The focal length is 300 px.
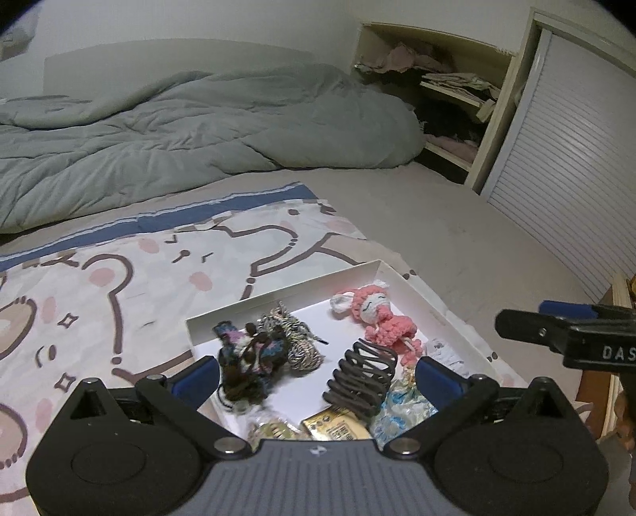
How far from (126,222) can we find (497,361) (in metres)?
0.713

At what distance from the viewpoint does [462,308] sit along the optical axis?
1.719ft

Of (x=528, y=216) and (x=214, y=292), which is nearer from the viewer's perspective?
(x=214, y=292)

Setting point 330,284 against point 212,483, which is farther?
point 330,284

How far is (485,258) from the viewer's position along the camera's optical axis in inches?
26.86

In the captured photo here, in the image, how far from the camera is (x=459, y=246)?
0.693 metres

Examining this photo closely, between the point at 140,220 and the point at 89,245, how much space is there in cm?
13.4

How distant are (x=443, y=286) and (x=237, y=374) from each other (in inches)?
17.54

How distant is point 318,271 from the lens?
48.8 centimetres

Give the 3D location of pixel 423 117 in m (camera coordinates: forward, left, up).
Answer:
(1.168, -0.501, 0.818)

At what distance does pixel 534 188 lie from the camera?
81.1cm

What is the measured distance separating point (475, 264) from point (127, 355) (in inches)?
28.45

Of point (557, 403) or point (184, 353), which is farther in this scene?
point (184, 353)

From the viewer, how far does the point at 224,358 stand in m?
0.288

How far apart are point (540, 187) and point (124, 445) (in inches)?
46.82

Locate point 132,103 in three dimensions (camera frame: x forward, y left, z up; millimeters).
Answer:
(670, 591, 598)

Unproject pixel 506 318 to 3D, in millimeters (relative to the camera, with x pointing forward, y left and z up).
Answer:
(159, -119, -18)

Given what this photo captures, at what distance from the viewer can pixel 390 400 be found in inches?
12.34

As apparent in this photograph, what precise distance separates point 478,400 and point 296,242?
48.2 centimetres

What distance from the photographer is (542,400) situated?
71mm

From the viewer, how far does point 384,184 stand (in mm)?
877

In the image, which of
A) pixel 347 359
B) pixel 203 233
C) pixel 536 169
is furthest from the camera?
pixel 536 169

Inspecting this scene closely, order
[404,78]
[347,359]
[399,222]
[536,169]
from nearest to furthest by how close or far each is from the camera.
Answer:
1. [347,359]
2. [399,222]
3. [536,169]
4. [404,78]
